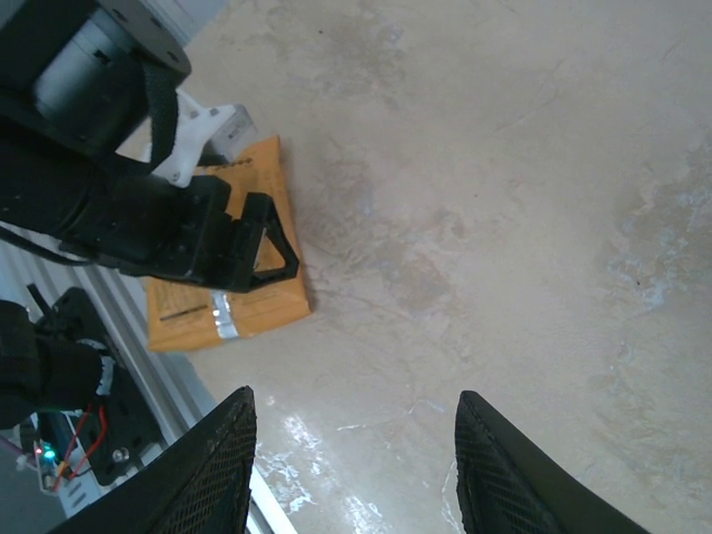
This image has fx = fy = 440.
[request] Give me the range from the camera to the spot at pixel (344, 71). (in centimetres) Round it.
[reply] 43cm.
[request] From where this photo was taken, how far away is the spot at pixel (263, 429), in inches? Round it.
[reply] 14in.
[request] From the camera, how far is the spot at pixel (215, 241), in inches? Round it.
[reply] 11in.
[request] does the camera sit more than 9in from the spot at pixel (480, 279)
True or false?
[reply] True.
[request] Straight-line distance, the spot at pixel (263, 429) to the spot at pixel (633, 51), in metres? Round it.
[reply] 0.42m.
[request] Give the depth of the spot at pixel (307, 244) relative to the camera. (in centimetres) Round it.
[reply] 39cm.
